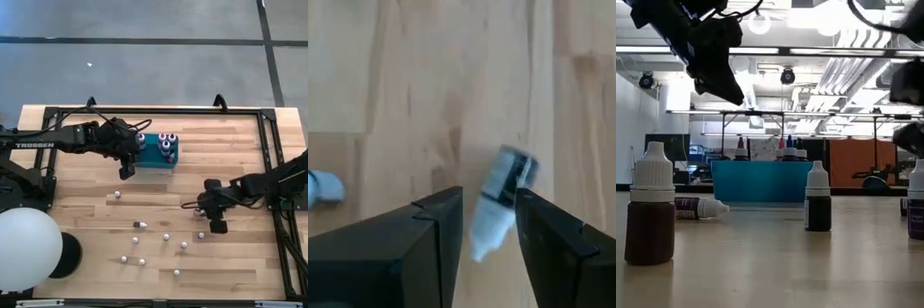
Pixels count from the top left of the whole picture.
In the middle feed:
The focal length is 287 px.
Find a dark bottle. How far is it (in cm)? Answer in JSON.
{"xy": [506, 175], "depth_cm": 11.5}
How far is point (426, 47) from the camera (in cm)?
15.2
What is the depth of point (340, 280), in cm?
3.6
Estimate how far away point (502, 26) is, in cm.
15.0
